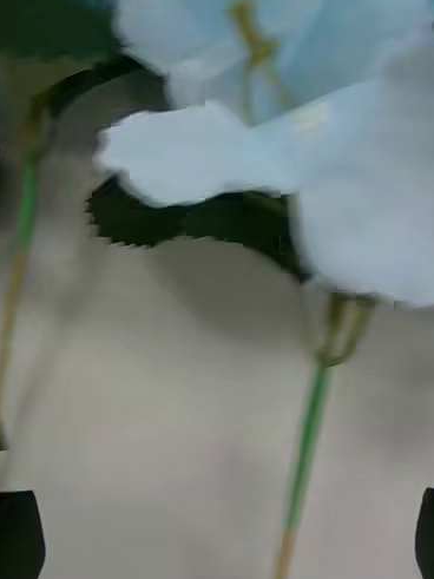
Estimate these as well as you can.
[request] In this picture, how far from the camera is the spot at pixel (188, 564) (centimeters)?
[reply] 17 centimetres
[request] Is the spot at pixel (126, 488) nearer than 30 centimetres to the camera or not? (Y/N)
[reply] Y
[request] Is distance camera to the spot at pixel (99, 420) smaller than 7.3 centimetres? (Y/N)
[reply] N
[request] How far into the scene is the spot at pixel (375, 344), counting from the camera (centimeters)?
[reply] 16 centimetres
